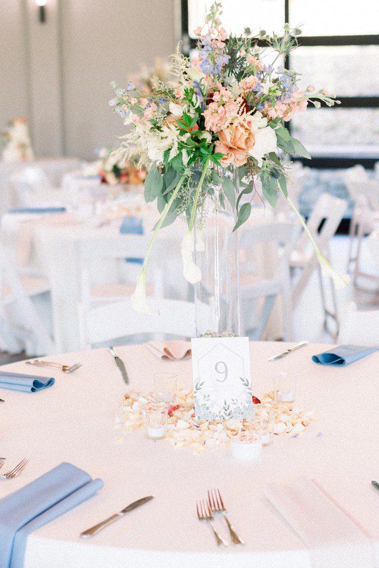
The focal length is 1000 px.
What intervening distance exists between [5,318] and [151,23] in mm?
6118

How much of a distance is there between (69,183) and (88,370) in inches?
209

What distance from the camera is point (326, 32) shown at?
10.8m

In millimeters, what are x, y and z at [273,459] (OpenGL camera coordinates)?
(176, -365, -2070)

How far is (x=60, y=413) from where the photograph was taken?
2.38m

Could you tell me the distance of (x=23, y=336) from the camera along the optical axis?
234 inches

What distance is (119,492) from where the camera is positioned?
6.32 ft

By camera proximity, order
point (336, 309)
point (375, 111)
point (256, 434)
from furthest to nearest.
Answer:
1. point (375, 111)
2. point (336, 309)
3. point (256, 434)

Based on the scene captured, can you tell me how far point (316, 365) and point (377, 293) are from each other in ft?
16.5

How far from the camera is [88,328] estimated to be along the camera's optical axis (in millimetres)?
3144

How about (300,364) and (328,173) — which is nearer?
(300,364)

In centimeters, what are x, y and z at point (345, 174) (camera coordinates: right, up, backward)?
(127, 89, -811)

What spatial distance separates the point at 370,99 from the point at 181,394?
8.75 metres

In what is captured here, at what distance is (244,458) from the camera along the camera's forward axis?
206 centimetres

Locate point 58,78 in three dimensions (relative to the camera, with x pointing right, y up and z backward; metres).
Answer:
(-1.50, 2.36, -11.49)

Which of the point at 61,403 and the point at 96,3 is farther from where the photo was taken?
the point at 96,3

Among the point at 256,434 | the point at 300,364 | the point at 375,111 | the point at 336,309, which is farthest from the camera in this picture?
the point at 375,111

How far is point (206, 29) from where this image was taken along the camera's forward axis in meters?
2.19

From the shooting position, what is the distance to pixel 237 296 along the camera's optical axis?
90.0 inches

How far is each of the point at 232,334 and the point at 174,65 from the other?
617mm

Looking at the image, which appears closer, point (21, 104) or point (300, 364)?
point (300, 364)

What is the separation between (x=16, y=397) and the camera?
99.3 inches

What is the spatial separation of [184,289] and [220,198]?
302 cm
